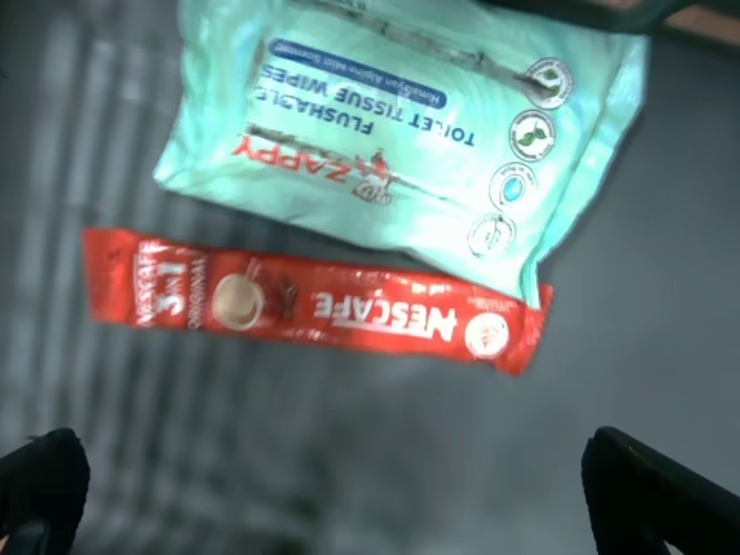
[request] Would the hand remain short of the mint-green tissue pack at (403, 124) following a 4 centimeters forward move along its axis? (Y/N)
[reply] Y
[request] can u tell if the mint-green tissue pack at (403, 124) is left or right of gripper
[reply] right
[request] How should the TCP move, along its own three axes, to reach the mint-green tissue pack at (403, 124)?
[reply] 1.9 centimeters right, 4.9 centimeters up and 7.5 centimeters forward
